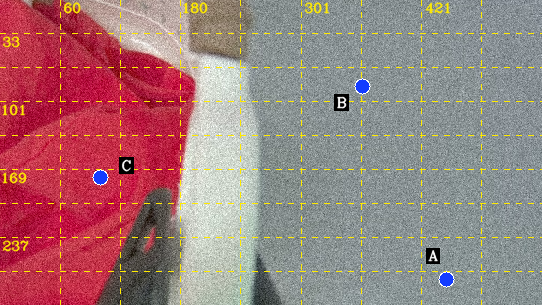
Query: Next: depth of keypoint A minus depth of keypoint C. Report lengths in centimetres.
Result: About 11.2 centimetres
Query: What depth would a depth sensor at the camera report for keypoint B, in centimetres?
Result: About 27.5 centimetres
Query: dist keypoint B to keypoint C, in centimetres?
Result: About 17.6 centimetres
